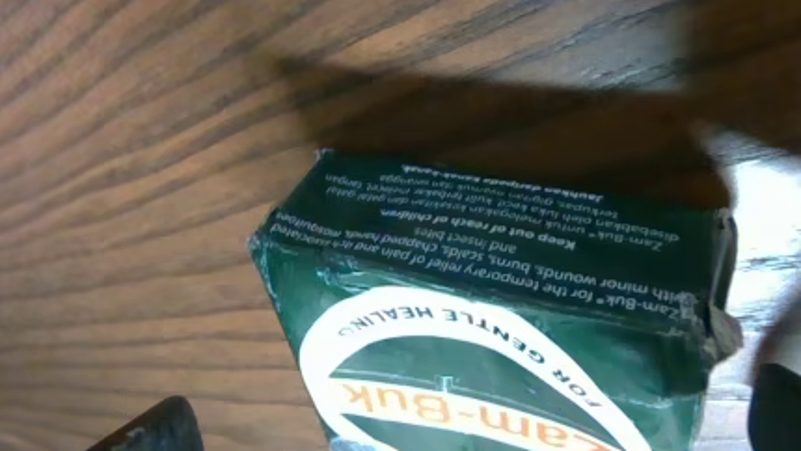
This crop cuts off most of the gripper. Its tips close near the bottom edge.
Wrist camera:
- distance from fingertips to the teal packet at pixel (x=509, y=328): 3.0 cm
